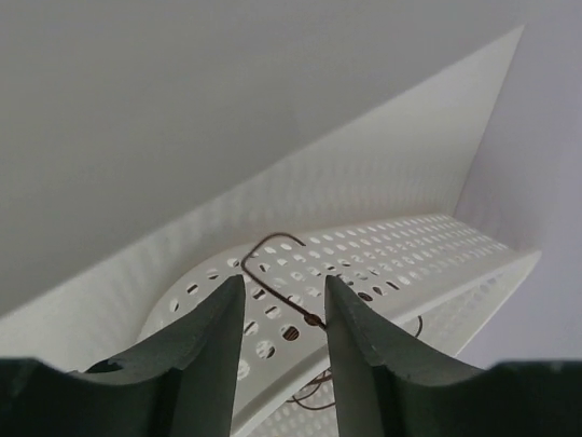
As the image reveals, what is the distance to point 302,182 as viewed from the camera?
227mm

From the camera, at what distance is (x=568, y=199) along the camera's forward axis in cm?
31.5

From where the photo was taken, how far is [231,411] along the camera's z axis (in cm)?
11.6

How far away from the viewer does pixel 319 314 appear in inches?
6.86

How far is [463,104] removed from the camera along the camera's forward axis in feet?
0.952

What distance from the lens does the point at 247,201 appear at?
207mm

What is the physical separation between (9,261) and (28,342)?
47 mm

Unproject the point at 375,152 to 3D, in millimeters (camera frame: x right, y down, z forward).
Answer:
(51, -39, 255)

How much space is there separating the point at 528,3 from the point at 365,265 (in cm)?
19.4

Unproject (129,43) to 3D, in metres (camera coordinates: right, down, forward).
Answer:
(-0.049, -0.053, 0.129)

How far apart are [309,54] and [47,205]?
11.6cm

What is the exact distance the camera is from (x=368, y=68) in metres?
0.205

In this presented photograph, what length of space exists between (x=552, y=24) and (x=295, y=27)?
19.4cm

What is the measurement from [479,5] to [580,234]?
0.643 ft

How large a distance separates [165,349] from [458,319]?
403 millimetres

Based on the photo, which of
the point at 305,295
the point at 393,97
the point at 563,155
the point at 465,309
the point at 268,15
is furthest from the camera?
the point at 465,309

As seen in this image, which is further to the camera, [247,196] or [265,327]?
[247,196]

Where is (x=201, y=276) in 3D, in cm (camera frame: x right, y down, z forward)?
(-4.3, 2.8, 20.0)

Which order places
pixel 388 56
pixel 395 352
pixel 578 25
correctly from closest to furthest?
pixel 395 352 → pixel 388 56 → pixel 578 25

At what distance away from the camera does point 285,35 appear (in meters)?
0.163

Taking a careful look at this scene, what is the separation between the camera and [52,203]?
14.3 centimetres

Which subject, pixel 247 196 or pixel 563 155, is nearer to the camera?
pixel 247 196

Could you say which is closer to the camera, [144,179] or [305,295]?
[144,179]
